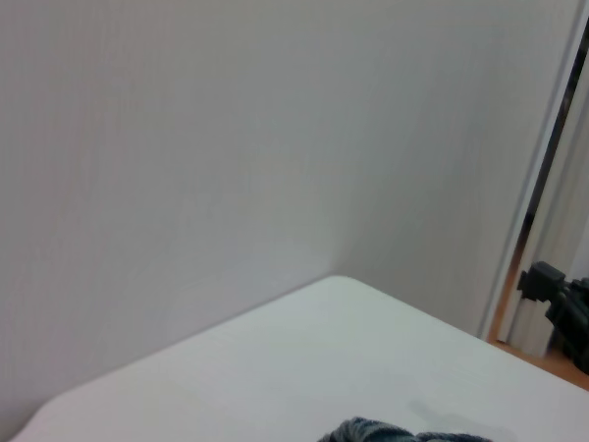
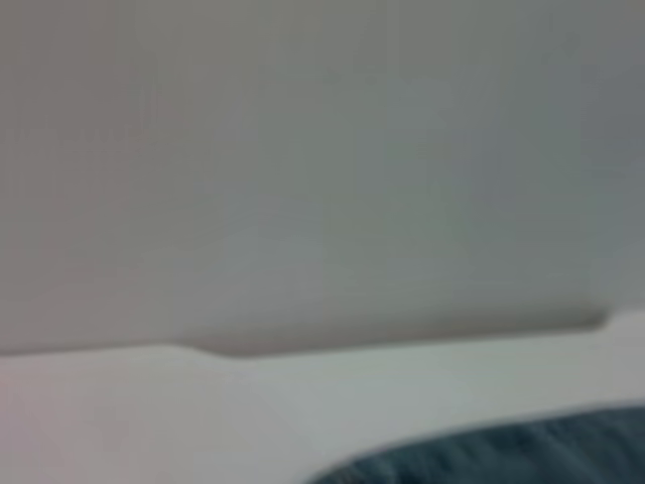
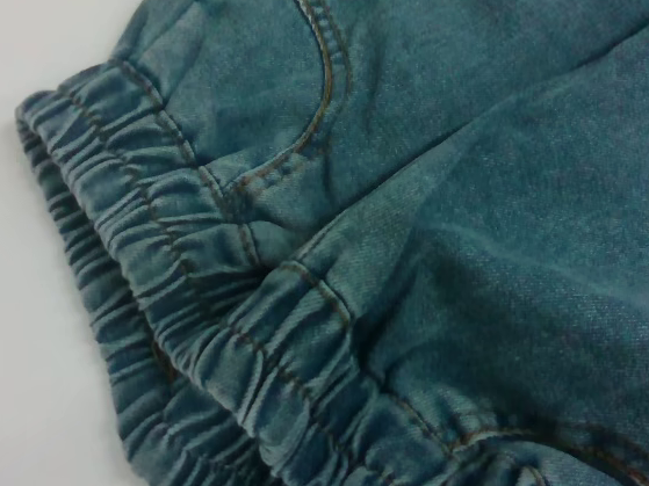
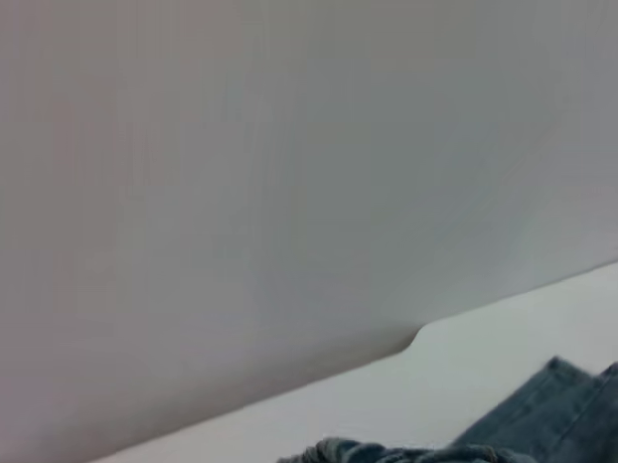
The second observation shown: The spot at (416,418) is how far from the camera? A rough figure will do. approximately 15 inches
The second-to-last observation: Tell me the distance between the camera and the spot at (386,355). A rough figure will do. approximately 9 inches
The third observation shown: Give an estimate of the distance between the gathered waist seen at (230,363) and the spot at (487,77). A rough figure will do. approximately 6 inches
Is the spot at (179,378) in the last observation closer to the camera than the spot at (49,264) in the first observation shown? no
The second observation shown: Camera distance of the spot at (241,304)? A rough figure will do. approximately 18 inches
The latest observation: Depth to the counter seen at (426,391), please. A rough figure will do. approximately 20 inches
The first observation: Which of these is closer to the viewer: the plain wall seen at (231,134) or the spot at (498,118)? the plain wall seen at (231,134)
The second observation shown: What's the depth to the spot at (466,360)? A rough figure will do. approximately 18 inches
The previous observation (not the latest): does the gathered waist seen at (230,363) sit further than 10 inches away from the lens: no
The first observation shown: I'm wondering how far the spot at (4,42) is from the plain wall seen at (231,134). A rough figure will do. approximately 8 inches
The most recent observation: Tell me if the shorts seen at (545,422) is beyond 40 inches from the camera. no
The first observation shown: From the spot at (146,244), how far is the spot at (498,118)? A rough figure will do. approximately 25 inches
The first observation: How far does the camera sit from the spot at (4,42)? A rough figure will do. approximately 13 inches
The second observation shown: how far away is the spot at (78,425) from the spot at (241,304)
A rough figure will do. approximately 5 inches
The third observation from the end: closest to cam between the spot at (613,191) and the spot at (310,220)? the spot at (310,220)
